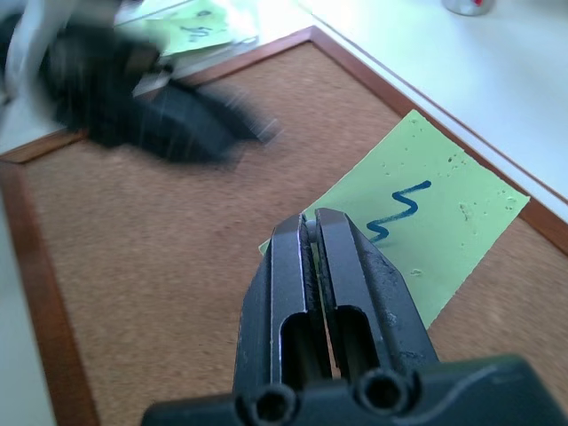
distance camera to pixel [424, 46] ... 35 cm
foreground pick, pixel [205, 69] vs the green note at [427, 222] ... the green note at [427, 222]
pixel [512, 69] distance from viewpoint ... 34 cm
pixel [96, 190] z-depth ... 24 cm
